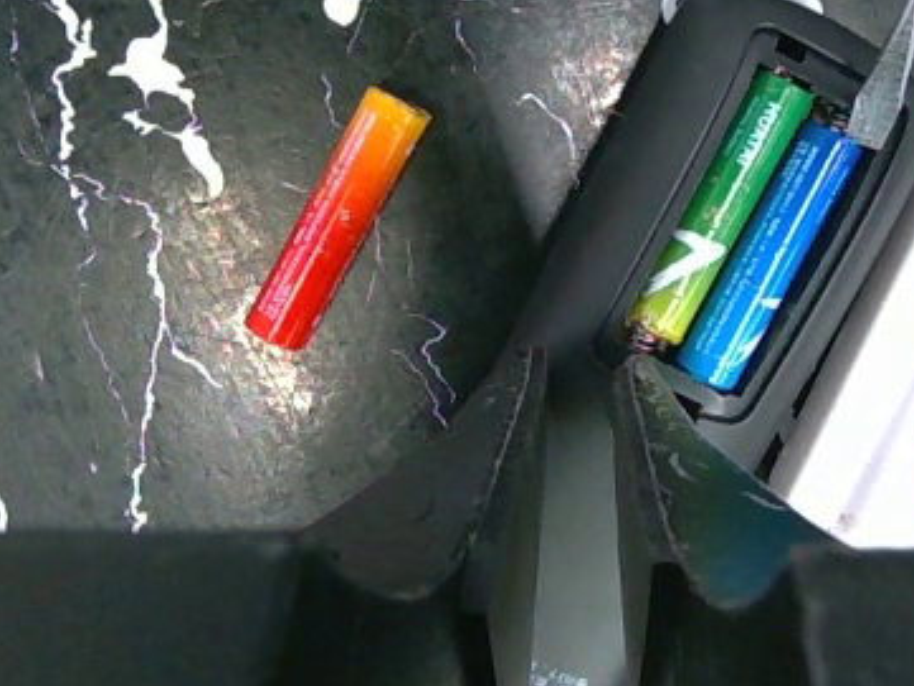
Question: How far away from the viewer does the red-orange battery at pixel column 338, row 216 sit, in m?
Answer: about 0.151 m

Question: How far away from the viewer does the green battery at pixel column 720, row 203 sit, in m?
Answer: about 0.147 m

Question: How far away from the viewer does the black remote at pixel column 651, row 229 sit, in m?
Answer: about 0.147 m

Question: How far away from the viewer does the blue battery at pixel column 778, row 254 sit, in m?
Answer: about 0.149 m

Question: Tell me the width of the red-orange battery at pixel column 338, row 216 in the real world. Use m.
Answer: about 0.010 m

